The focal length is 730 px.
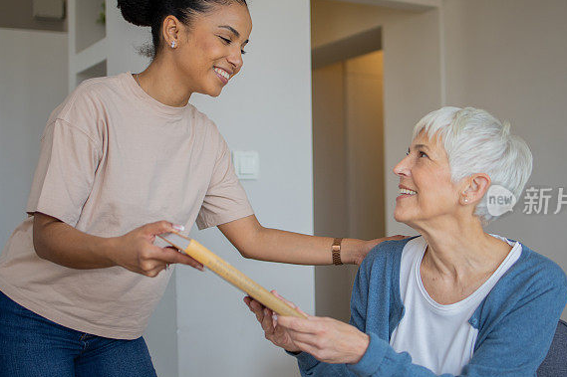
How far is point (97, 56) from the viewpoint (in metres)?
3.00

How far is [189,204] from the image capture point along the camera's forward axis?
1764mm

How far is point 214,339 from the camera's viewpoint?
100 inches

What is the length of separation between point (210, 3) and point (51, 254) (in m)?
0.67

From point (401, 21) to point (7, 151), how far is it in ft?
8.32

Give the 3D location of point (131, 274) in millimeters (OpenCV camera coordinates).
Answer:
(-339, 191, 1641)

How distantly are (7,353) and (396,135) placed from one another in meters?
3.50

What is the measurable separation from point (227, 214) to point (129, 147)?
37 centimetres

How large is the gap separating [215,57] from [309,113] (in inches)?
45.0

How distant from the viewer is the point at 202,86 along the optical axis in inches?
66.6

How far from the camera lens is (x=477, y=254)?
62.7 inches

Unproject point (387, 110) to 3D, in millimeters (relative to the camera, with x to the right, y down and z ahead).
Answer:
(682, -511, 4805)

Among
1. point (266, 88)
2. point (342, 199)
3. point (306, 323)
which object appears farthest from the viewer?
point (342, 199)

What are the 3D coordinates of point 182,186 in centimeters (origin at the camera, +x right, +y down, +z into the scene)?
(-24, 0, 174)

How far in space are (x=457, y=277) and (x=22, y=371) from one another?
0.95 metres

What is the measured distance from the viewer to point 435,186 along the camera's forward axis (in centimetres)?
161

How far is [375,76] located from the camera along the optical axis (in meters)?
6.21

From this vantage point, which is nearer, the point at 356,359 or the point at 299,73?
the point at 356,359

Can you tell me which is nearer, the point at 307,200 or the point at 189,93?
the point at 189,93

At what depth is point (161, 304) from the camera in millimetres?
2645

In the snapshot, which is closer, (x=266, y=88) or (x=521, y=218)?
(x=266, y=88)

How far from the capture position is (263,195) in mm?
2682

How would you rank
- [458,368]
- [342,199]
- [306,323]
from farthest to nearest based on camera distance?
[342,199] > [458,368] > [306,323]
